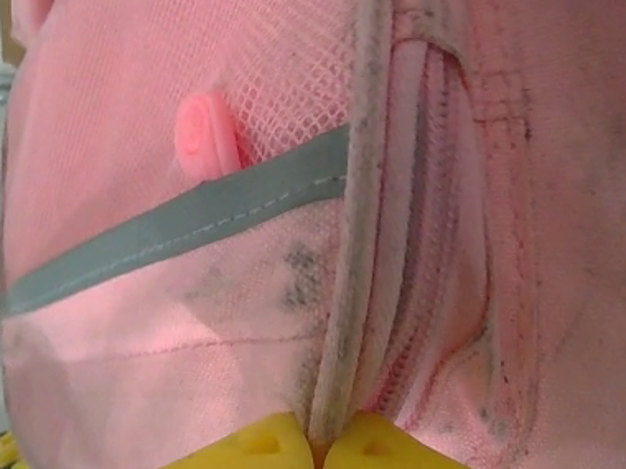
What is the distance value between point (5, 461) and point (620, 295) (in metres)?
0.206

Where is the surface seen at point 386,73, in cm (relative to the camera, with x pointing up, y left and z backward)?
(2.0, -0.9, -7.9)

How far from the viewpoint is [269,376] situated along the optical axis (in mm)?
94

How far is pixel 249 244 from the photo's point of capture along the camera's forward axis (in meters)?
0.096

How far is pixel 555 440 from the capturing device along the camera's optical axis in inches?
4.53

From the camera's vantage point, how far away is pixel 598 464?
0.117 meters

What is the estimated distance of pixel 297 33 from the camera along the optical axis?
3.48 inches

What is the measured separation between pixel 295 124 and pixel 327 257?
1.9cm

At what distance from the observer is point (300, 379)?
0.291 ft

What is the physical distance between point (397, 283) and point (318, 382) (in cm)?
1.6

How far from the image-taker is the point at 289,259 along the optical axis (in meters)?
0.089

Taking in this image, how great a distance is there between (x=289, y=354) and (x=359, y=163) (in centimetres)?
2.9

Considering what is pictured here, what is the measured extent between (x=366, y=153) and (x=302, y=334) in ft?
0.087

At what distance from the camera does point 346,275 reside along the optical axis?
0.080 m

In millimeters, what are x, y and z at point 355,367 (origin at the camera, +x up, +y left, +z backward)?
(-17, -5, -83)

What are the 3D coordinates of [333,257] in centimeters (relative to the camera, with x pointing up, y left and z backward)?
(-0.3, -0.3, -8.3)

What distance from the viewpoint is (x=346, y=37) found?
0.266 ft

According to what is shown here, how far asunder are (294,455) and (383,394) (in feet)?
0.060
